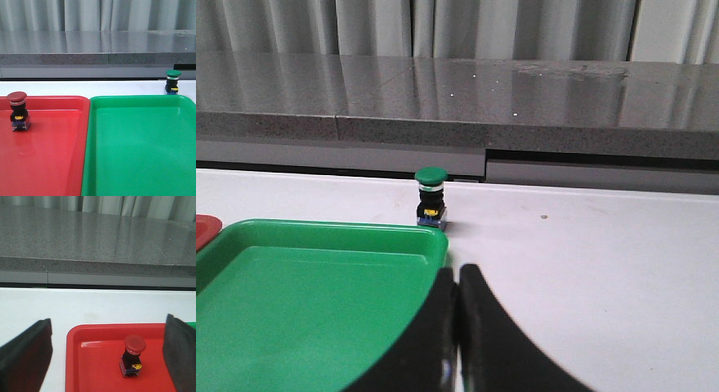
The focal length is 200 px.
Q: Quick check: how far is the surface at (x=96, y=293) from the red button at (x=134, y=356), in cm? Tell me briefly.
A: The surface at (x=96, y=293) and the red button at (x=134, y=356) sit about 28.6 cm from each other.
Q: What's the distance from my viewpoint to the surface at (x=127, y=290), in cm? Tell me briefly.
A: The range from the camera to the surface at (x=127, y=290) is 64.8 cm.
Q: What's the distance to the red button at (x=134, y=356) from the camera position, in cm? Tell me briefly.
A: Looking through the camera, the red button at (x=134, y=356) is about 36.2 cm away.
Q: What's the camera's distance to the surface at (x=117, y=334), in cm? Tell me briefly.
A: The range from the camera to the surface at (x=117, y=334) is 45.8 cm.
